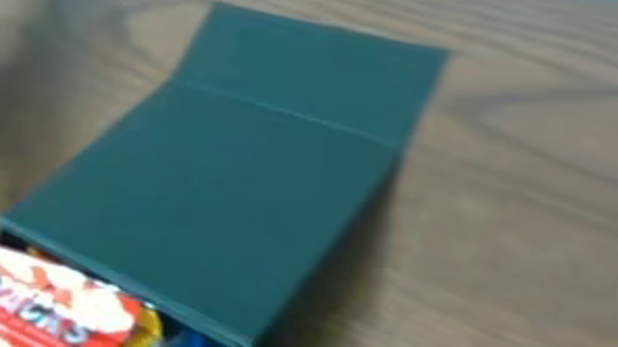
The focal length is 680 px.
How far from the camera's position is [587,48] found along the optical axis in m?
0.45

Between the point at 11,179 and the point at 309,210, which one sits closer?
the point at 309,210

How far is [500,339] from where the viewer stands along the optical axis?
1.266 feet

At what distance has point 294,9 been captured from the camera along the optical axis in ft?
1.76

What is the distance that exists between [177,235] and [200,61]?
185 mm

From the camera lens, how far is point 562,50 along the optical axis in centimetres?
45.7

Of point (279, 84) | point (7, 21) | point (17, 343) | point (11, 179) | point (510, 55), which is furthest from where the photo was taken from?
point (7, 21)

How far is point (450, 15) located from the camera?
494mm

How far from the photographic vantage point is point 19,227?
41.4cm

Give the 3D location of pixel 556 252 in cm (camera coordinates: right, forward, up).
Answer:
(14.2, 40.0, -4.6)

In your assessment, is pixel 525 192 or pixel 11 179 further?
pixel 11 179

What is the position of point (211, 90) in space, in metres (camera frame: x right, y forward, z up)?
(-0.076, 0.519, 0.063)

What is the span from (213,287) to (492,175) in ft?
0.62

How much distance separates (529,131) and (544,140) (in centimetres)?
1.0

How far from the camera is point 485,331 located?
39.0 cm

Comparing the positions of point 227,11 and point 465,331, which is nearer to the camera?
point 465,331

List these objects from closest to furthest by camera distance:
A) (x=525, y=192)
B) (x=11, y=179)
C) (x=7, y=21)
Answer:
1. (x=525, y=192)
2. (x=11, y=179)
3. (x=7, y=21)

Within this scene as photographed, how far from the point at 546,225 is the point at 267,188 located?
169 mm

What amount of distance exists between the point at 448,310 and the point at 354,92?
16.9 cm

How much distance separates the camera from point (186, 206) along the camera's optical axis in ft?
1.38

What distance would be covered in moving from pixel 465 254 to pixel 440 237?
1.9 cm

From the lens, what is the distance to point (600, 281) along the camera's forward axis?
38.6 centimetres

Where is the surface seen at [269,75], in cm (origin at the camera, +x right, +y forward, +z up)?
(-3.1, 51.1, 7.2)
